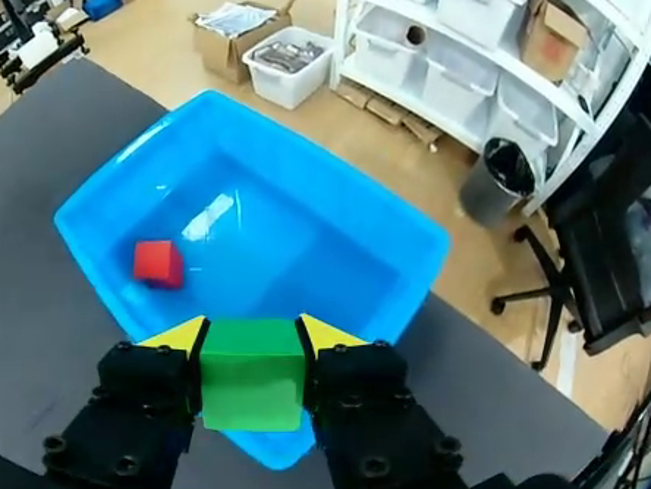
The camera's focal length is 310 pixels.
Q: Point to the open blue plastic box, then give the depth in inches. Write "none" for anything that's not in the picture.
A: 298,234, 9.9 in
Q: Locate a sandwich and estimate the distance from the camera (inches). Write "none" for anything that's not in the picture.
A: none
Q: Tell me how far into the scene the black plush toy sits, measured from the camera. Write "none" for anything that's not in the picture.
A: none
